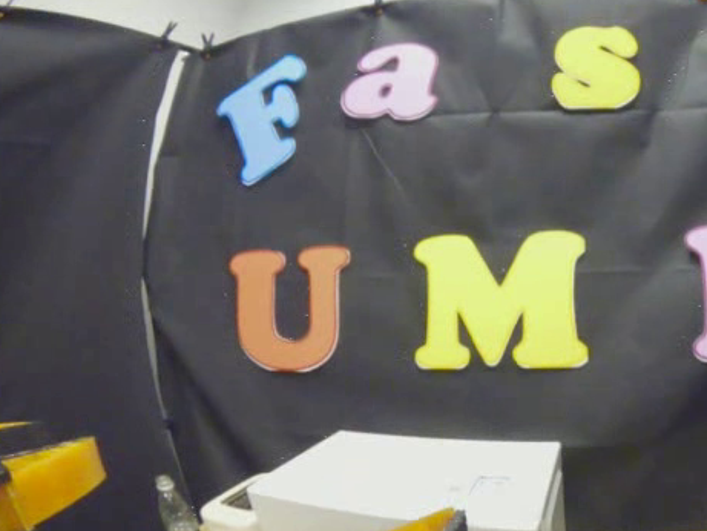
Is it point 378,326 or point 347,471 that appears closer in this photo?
point 347,471

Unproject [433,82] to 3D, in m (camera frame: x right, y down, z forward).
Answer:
(0.145, -0.483, 1.078)

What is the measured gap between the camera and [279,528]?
2.054 feet

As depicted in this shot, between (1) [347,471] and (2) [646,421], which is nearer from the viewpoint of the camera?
(1) [347,471]

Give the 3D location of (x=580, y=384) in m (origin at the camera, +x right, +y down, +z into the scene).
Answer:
(0.446, 0.272, 0.880)

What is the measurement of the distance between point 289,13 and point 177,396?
1193mm

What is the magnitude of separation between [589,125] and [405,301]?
1.903 feet

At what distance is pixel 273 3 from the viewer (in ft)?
4.156

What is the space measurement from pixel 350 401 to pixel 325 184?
0.553m

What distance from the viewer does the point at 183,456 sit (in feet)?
4.220

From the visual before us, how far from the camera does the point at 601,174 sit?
909 millimetres

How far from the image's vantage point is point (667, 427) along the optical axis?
781 mm

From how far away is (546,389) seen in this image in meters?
0.912

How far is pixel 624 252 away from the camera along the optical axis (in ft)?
2.865

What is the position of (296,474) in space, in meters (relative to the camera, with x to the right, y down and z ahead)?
(-0.113, 0.345, 0.696)

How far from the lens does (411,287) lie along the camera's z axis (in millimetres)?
1049

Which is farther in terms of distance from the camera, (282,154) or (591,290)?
(282,154)

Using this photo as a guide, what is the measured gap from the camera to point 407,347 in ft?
3.449

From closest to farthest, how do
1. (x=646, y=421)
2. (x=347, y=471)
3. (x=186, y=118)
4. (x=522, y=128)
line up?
1. (x=347, y=471)
2. (x=646, y=421)
3. (x=522, y=128)
4. (x=186, y=118)

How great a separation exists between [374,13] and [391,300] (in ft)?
2.736

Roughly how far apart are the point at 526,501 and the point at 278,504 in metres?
0.349

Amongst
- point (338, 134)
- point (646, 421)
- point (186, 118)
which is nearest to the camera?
point (646, 421)

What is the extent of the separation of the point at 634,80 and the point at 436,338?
0.776 m
